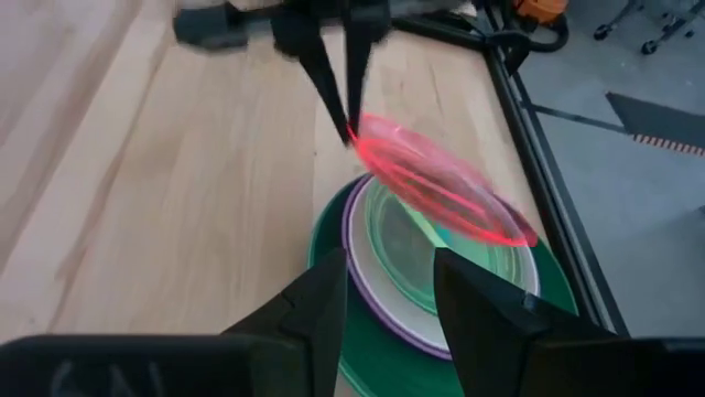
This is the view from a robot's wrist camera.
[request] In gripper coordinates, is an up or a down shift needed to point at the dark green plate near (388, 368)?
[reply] For pointing at the dark green plate near (388, 368), the required vertical shift in the gripper frame is down.
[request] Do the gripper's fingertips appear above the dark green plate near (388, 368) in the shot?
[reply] Yes.
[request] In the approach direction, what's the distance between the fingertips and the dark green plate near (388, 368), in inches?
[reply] For the fingertips to be even with the dark green plate near (388, 368), the arm must advance 3.9 inches.
